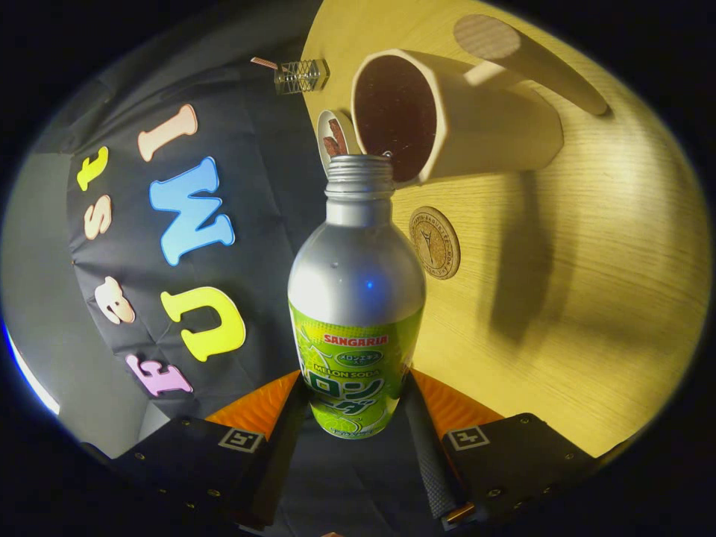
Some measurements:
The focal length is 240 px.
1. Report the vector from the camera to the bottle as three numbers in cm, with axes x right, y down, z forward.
(0.0, 0.0, 8.5)
